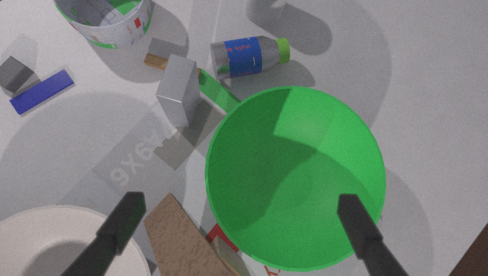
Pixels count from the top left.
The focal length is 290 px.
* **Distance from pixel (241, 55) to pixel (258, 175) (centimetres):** 14.0cm
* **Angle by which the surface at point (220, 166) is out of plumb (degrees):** 32°
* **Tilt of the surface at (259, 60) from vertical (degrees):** 48°
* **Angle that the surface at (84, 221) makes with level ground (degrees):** 54°
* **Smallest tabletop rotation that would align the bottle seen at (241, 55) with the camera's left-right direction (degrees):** 13°
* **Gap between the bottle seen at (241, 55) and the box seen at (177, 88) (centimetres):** 2.5cm
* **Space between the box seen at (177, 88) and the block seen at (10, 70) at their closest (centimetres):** 17.2cm
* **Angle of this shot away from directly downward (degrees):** 14°
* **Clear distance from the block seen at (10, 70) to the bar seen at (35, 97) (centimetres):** 0.6cm
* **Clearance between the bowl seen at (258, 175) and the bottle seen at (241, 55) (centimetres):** 4.9cm
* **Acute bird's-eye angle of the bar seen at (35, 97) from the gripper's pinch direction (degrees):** 38°
